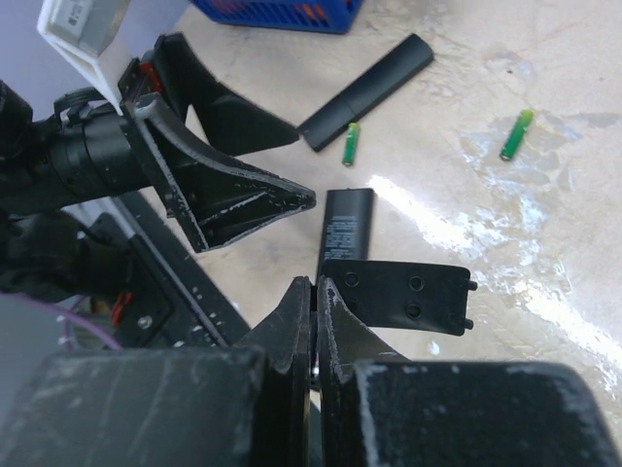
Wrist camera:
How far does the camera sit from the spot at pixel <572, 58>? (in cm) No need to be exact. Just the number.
32

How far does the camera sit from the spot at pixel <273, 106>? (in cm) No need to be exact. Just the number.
45

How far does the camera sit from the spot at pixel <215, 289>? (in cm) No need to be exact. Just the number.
41

